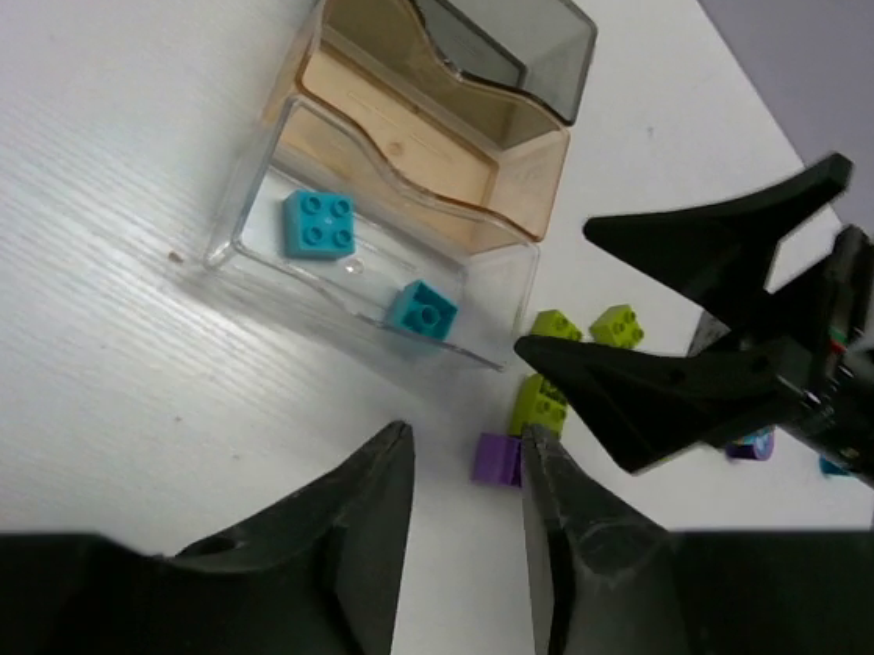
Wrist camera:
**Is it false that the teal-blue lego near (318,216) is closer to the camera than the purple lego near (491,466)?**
Yes.

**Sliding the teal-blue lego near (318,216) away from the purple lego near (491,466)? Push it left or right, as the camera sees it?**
Left.

